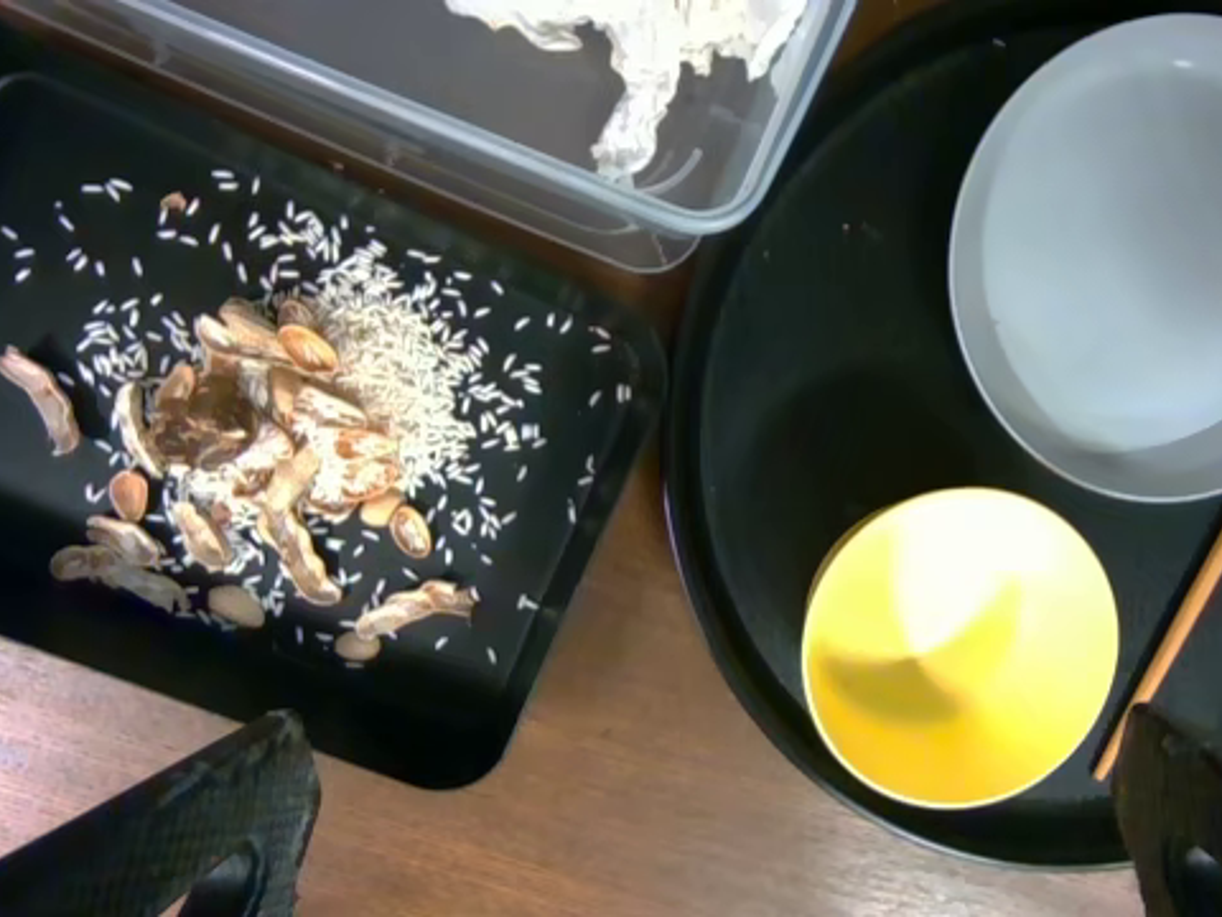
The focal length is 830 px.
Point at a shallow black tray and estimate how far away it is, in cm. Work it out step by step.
Pixel: (411, 714)
Endpoints: (87, 663), (307, 164)
Size in the image = sqrt((307 - 87)^2 + (663 - 164)^2) = 545 px
Actual size ≈ 19.5 cm
Distance = focal length * actual size / size in the image = 830 * 19.5 / 545 = 29.7 cm
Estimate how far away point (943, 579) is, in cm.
34.2
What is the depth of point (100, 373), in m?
0.298
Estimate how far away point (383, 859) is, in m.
0.335
